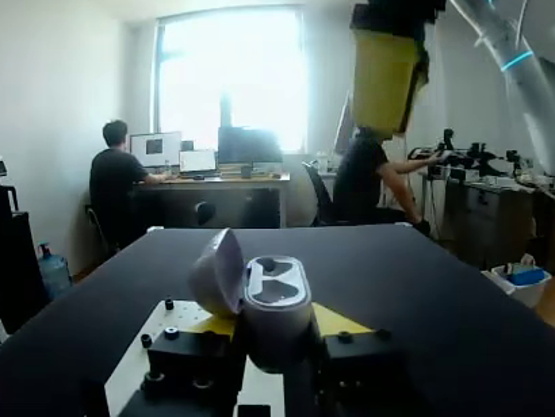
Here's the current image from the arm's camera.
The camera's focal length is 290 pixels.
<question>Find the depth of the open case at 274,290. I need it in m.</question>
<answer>Around 0.108 m</answer>
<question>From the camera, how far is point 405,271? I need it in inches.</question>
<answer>Around 16.9 in</answer>
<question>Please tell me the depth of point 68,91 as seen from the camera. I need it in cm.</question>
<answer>Around 175.6 cm</answer>
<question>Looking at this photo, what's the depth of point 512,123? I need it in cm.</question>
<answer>Around 245.9 cm</answer>
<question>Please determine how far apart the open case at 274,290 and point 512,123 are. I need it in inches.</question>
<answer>Around 150.8 in</answer>
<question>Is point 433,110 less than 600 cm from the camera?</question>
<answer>Yes</answer>
